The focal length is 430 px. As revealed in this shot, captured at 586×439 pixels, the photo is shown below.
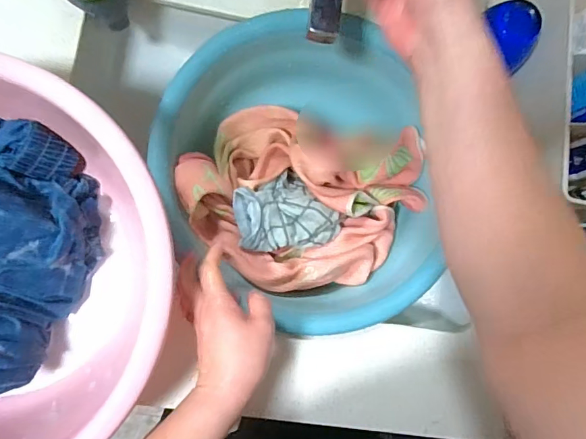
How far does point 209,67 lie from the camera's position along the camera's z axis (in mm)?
498

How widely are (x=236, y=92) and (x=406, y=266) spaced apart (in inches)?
12.39

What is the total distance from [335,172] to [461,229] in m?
0.227

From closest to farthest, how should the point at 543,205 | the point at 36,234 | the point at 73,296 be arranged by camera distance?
the point at 543,205 < the point at 36,234 < the point at 73,296

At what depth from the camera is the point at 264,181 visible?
0.532 meters

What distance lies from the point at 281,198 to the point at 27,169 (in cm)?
27.2

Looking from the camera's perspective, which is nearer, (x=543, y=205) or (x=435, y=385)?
(x=543, y=205)

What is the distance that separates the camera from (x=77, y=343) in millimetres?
470

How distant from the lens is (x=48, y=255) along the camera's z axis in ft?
1.342

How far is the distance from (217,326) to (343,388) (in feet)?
0.660

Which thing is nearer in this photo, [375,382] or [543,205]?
[543,205]

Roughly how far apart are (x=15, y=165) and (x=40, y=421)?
0.823 feet

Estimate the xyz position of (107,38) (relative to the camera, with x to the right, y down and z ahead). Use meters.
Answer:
(-0.228, -0.223, 0.532)

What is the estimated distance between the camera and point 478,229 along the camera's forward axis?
29.1cm

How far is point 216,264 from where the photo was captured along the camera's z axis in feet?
1.348

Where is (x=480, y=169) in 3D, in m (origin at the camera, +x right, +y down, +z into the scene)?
(0.124, -0.033, 0.285)

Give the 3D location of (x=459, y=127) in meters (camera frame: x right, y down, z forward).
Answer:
(0.112, -0.062, 0.289)

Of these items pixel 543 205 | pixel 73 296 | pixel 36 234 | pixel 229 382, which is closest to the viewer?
pixel 543 205

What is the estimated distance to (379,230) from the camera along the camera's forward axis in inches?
21.85

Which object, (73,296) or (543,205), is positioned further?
(73,296)

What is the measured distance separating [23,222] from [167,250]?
0.152 metres

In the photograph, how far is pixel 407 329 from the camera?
515 mm

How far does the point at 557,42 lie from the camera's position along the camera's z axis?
0.447 m
